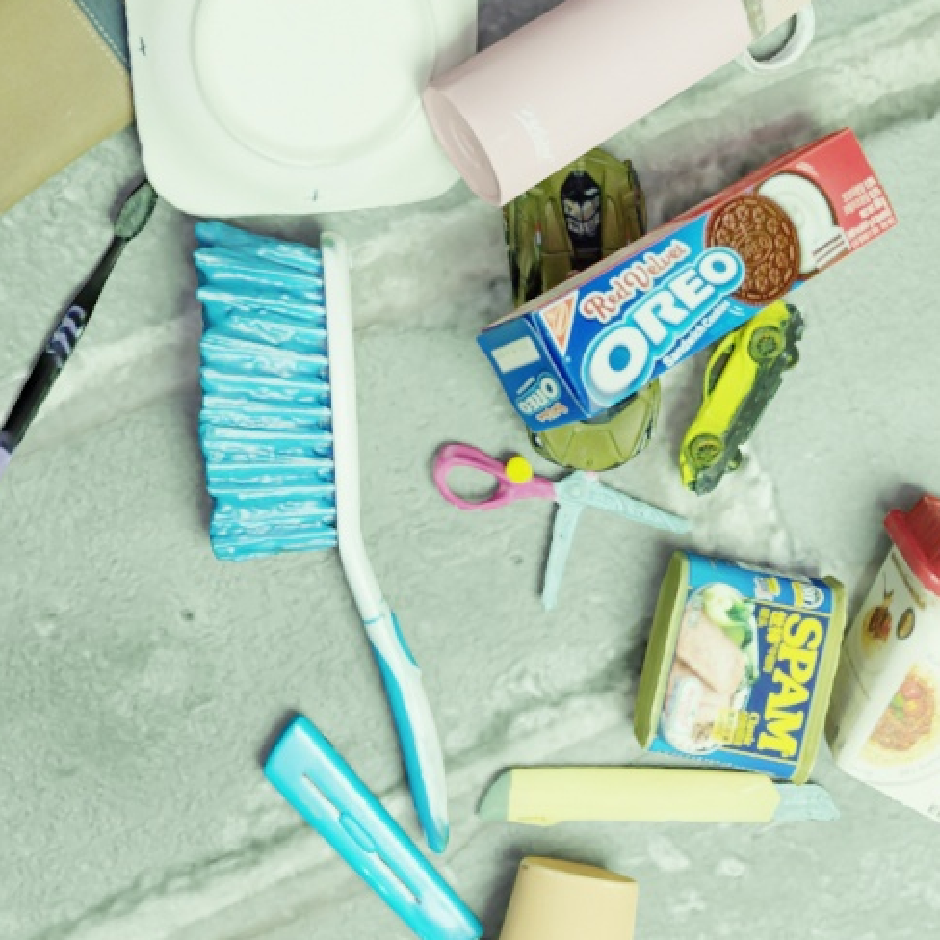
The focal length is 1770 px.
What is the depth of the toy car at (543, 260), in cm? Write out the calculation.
Edges: (576, 160), (604, 471)
Real size across the line of sight ≈ 15.1 cm
Size in pixels = √((604 − 576)² + (471 − 160)²) = 312 px
Depth = focal length × real size / size in pixels = 1770 × 15.1 / 312 = 85.7 cm
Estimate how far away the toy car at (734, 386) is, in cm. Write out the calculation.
Edges: (787, 303), (685, 487)
Real size across the line of sight ≈ 10.4 cm
Size in pixels = √((787 − 685)² + (487 − 303)²) = 210 px
Depth = focal length × real size / size in pixels = 1770 × 10.4 / 210 = 87.7 cm
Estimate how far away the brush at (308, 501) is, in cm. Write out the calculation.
Edges: (316, 246), (435, 856)
Real size across the line of sight ≈ 29.7 cm
Size in pixels = √((435 − 316)² + (856 − 246)²) = 621 px
Depth = focal length × real size / size in pixels = 1770 × 29.7 / 621 = 84.7 cm
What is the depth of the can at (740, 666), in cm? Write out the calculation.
Edges: (758, 566), (716, 766)
Real size across the line of sight ≈ 10.0 cm
Size in pixels = √((758 − 716)² + (766 − 566)²) = 204 px
Depth = focal length × real size / size in pixels = 1770 × 10.0 / 204 = 86.8 cm
